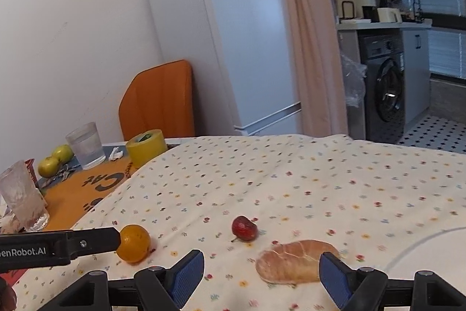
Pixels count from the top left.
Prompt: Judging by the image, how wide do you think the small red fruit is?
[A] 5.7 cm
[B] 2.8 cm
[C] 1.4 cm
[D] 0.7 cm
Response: B

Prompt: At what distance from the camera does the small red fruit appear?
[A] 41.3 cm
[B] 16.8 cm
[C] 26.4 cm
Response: C

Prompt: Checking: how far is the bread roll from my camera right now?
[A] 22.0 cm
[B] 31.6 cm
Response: A

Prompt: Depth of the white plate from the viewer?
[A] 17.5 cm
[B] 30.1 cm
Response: A

